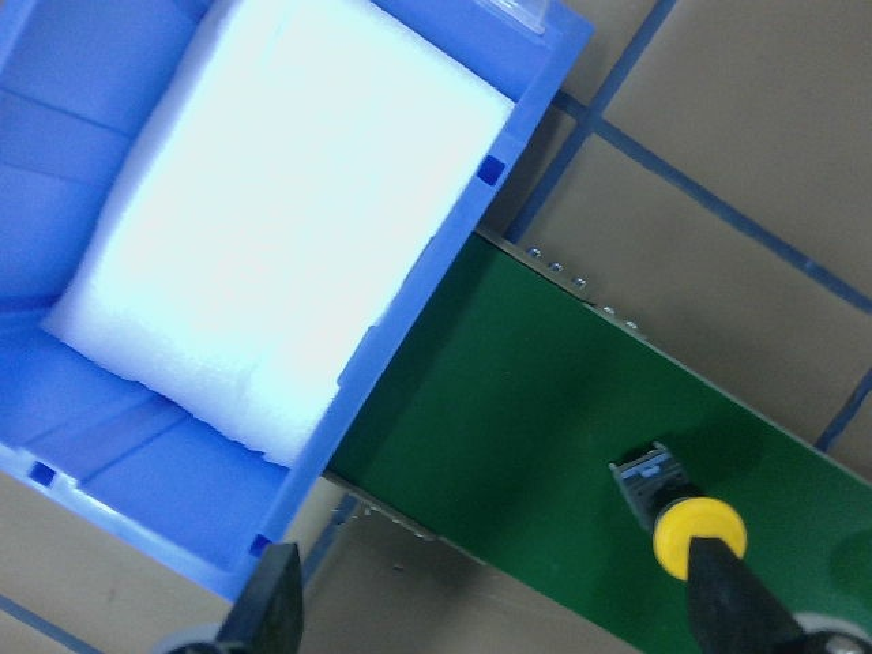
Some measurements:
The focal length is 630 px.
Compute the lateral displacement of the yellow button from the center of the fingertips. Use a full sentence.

Measured sideways from the fingers, the position of the yellow button is 0.104 m to the right.

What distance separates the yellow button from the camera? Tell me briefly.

The camera depth at the yellow button is 0.287 m.

